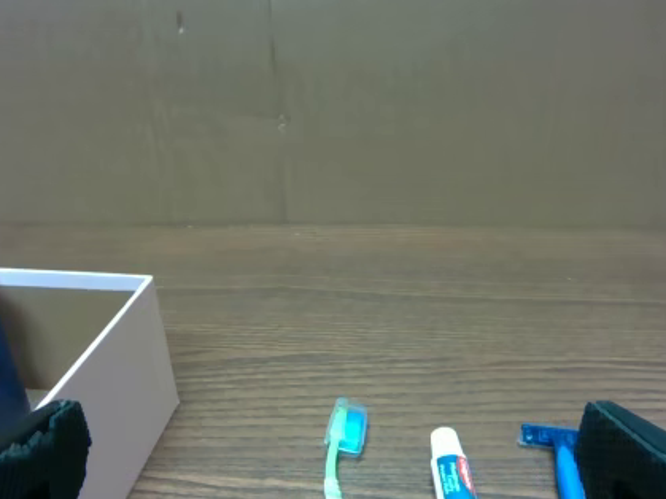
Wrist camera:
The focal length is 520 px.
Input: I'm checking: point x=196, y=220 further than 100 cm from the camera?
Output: No.
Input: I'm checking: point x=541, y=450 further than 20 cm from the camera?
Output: Yes.
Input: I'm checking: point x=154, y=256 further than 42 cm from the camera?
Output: Yes.
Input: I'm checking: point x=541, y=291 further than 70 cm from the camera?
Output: No.
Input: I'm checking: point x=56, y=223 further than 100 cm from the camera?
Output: No.
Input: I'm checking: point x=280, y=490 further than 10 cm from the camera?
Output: Yes.
